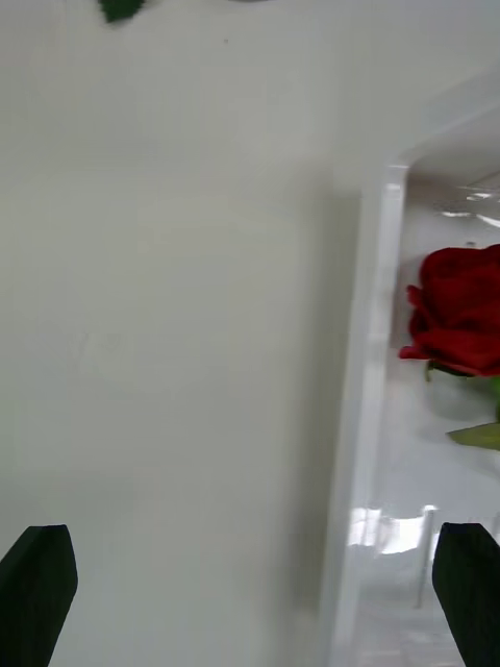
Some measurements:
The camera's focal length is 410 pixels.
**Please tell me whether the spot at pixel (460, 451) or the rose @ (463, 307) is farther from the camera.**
the spot at pixel (460, 451)

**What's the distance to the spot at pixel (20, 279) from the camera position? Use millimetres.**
around 235 millimetres

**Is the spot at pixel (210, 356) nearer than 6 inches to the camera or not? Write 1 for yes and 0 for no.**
0

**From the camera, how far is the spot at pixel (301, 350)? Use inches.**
around 10 inches

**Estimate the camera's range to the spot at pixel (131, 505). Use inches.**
around 10 inches

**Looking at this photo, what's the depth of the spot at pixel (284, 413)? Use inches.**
around 10 inches

